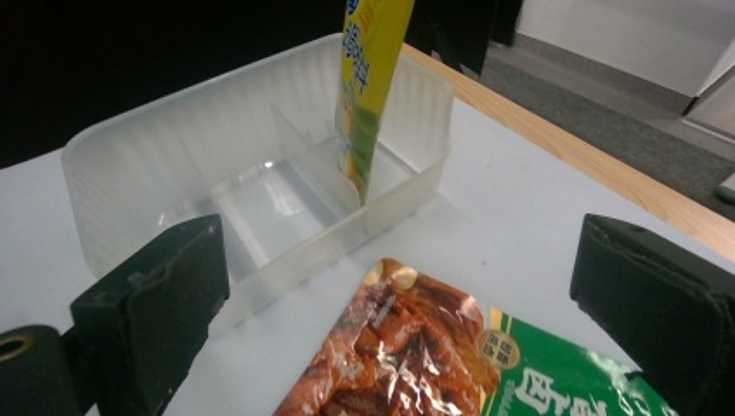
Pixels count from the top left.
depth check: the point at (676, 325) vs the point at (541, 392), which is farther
the point at (541, 392)
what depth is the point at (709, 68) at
around 122 cm
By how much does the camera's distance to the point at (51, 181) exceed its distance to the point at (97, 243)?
around 15 cm
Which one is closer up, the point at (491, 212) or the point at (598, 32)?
the point at (491, 212)
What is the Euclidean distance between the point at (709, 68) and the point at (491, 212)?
around 144 cm
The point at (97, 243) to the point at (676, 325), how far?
around 25 cm
